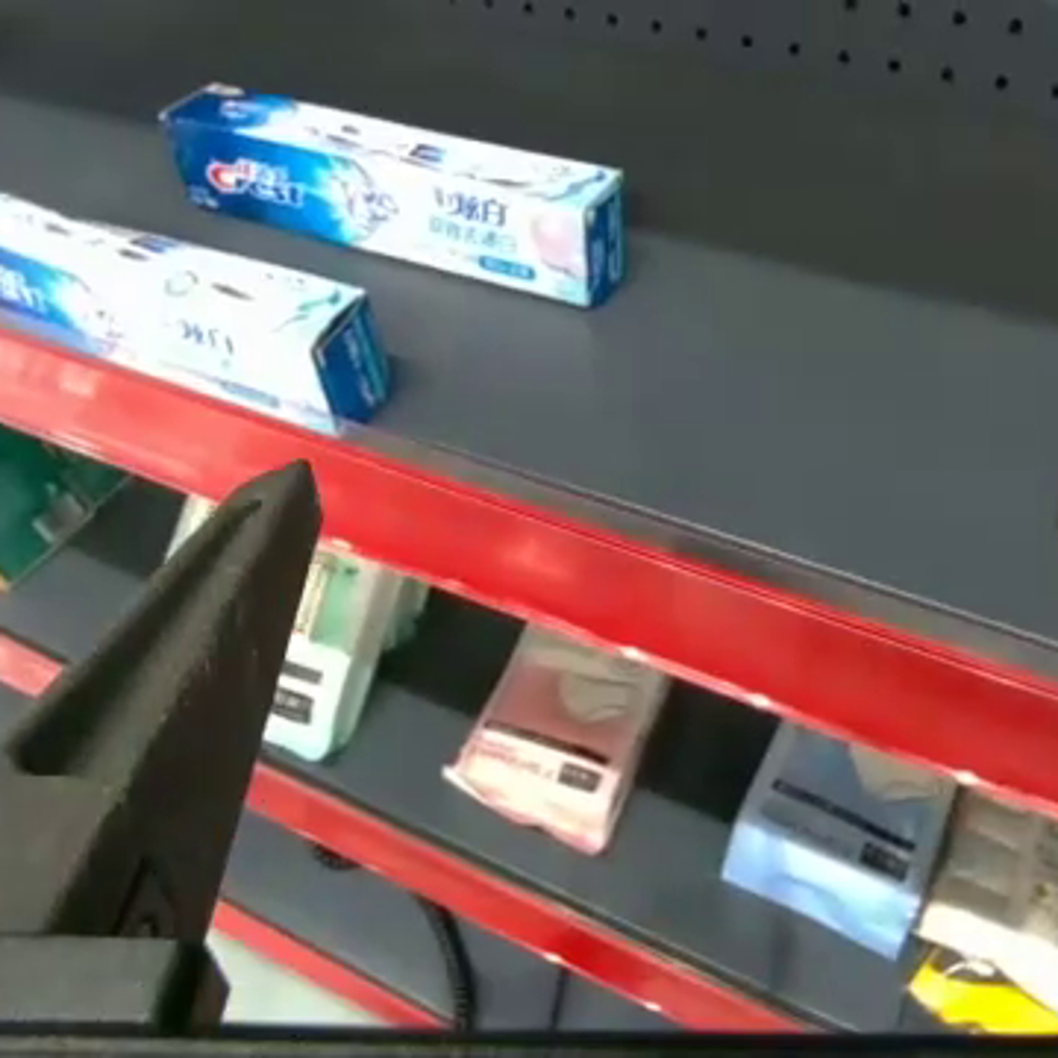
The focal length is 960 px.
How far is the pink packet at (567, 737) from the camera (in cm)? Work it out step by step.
True span: about 10.9 cm
Edges: (490, 704), (635, 767)
Apparent span = sqrt((635 - 490)^2 + (767 - 704)^2) = 158 px
Distance from the camera = focal length * true span / apparent span = 960 * 10.9 / 158 = 66.2 cm
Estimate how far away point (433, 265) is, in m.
0.369
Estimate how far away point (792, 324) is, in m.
0.337
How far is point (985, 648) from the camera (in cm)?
25.2
